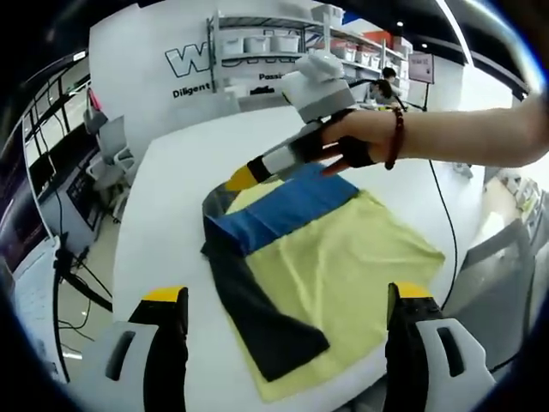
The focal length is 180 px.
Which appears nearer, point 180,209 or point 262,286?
point 262,286

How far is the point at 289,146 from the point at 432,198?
46.5 cm

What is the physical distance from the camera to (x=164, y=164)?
0.553 m

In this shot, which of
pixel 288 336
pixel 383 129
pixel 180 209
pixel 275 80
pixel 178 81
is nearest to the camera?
pixel 383 129

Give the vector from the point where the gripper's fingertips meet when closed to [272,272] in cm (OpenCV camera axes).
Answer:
(-0.7, 4.8, 13.4)

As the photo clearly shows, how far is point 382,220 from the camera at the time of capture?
322 mm

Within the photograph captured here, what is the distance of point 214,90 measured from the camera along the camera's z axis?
6.763ft

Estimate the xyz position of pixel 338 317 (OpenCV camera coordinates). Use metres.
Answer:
(0.079, 0.148, 0.201)

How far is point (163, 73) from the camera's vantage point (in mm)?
1531

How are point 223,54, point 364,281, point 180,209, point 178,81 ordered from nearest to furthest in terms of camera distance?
1. point 364,281
2. point 180,209
3. point 223,54
4. point 178,81

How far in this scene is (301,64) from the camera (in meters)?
0.136

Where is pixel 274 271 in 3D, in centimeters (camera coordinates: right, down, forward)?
(-0.6, 9.7, 25.9)

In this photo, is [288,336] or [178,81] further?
[178,81]

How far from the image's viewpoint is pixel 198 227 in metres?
0.332

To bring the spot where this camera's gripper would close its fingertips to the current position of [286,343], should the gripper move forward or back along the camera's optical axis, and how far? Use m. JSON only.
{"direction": "forward", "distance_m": 0.050}

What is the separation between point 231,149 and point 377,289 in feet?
1.861

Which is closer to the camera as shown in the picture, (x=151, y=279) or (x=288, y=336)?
(x=288, y=336)

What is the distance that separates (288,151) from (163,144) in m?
0.833

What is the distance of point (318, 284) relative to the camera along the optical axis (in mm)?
240

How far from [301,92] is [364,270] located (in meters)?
0.258

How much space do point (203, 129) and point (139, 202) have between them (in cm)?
56.3

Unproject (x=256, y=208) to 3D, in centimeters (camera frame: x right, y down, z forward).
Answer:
(-4.5, 0.4, 35.8)

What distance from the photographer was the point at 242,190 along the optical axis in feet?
1.311

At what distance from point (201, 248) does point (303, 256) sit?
0.580 ft

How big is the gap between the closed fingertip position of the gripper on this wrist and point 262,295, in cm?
12.1

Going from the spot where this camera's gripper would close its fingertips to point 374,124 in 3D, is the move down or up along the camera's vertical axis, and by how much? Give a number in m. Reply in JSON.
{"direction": "up", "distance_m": 0.131}

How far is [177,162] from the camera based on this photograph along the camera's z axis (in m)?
0.548
